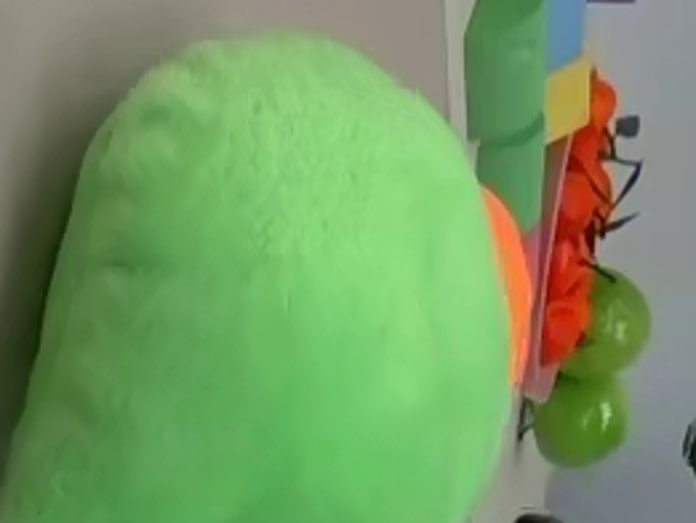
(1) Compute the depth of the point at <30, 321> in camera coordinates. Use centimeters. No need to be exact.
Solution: 14
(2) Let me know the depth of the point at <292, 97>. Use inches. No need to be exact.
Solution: 5
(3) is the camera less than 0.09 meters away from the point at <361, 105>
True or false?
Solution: False.
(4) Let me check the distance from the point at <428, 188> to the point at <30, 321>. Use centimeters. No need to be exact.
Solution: 6
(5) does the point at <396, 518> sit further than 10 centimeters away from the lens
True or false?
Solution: True.
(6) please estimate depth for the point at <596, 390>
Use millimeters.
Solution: 706
